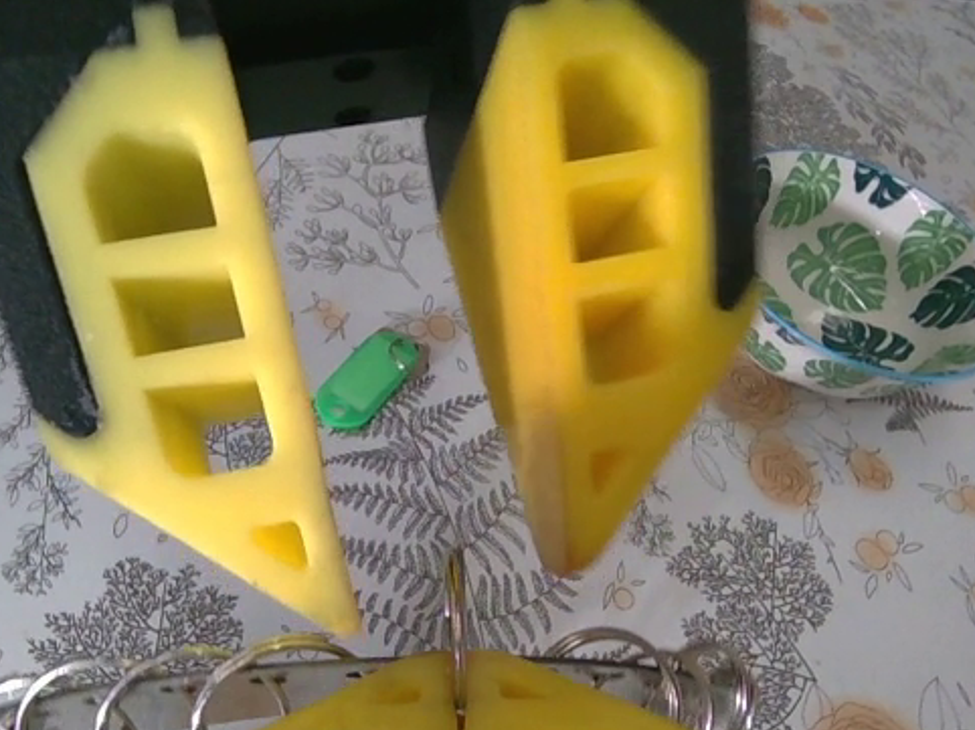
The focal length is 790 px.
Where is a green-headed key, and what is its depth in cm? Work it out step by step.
Location: (367, 375)
Edge pixels: (346, 360), (390, 402)
Apparent size = sqrt((390 - 346)^2 + (402 - 360)^2) = 61 px
Actual size ≈ 2.3 cm
Depth = focal length * actual size / apparent size = 790 * 2.3 / 61 = 29.8 cm
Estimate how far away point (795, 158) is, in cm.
33.7
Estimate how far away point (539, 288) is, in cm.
8.3
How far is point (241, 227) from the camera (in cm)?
7.3
